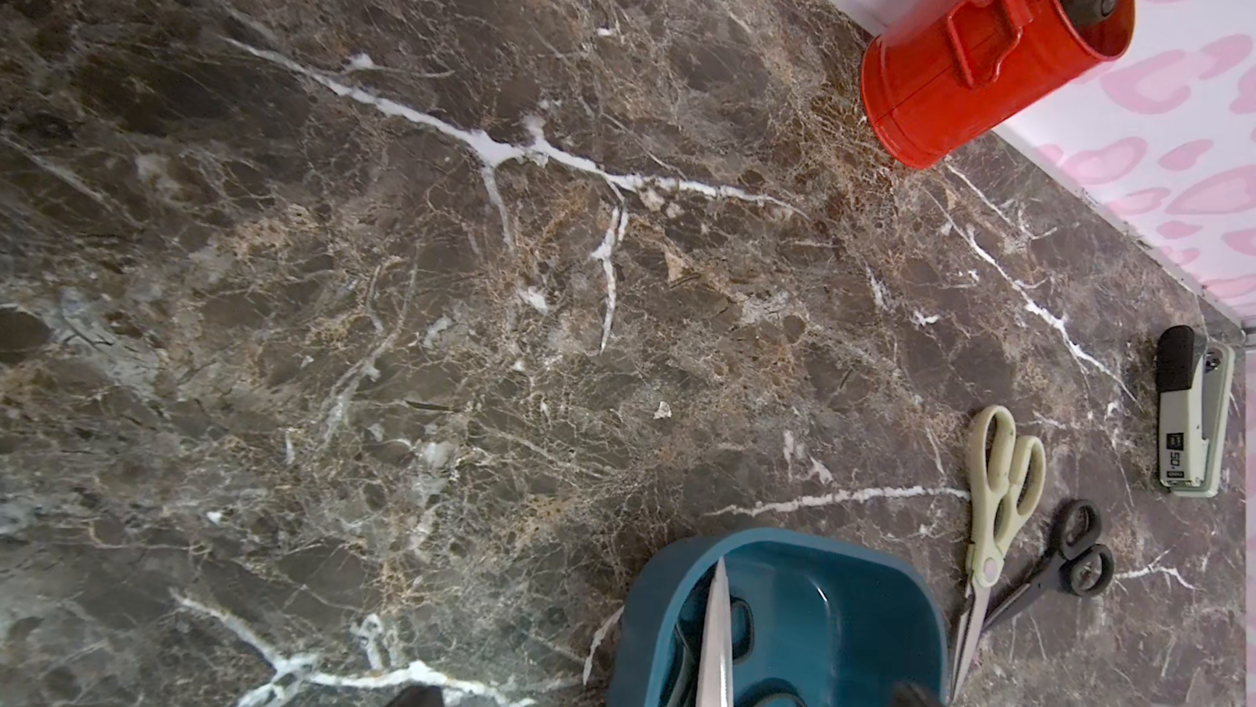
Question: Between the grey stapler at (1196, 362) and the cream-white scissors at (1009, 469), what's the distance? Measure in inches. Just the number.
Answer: 11.2

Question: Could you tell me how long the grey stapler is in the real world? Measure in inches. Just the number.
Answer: 5.8

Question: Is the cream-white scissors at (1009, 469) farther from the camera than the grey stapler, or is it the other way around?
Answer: grey stapler

